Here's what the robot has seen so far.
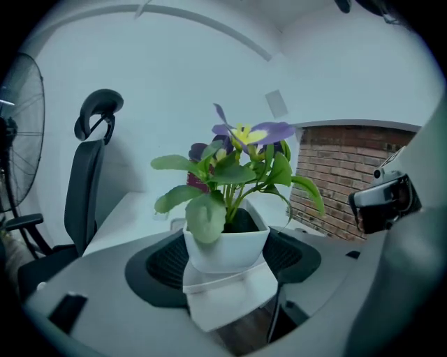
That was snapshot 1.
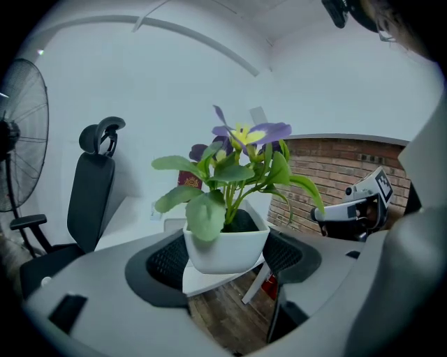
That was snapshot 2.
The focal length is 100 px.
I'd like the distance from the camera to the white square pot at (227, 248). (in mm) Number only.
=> 68
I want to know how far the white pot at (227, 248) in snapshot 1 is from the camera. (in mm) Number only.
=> 68
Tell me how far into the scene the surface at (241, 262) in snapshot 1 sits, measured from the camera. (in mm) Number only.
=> 75
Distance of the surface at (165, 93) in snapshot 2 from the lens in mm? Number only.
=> 502
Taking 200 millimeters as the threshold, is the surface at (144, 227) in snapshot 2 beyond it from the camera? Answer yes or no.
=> Yes.
